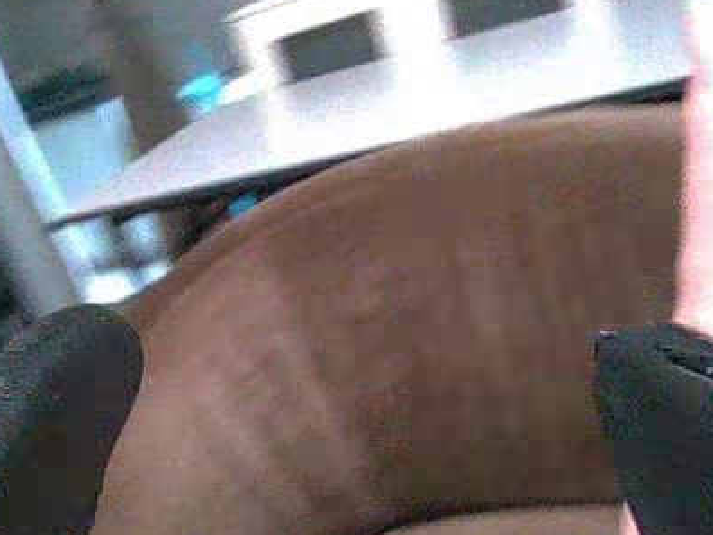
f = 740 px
[request] how far point <447, 247> from point <371, 350>
A) 21.4 inches B) 10.4 inches C) 5.1 inches
[reply] C
[request] Is point <213, 467> more than 40 inches from where the picture was taken?
A) Yes B) No
[reply] B
[request] I'd like to know the distance between point <202, 489> and point <306, 386>.
A) 5.8 inches B) 2.9 inches C) 11.2 inches D) 22.0 inches
[reply] A
[request] How far off is point <276, 150> from point <279, 480>?
A) 4.7 inches B) 7.5 inches C) 11.9 inches D) 18.8 inches
[reply] D
[request] Depth-wise, point <371, 350> or point <276, 150>: which comes first?
A) point <371, 350> B) point <276, 150>
[reply] A
[request] Compute the depth of point <447, 247> in camera coordinates.
A) 29.3 inches B) 57.1 inches C) 111.3 inches
[reply] A
[request] How far off is point <279, 480> from whoever took this picture?
A) 15.9 inches B) 28.5 inches
[reply] B
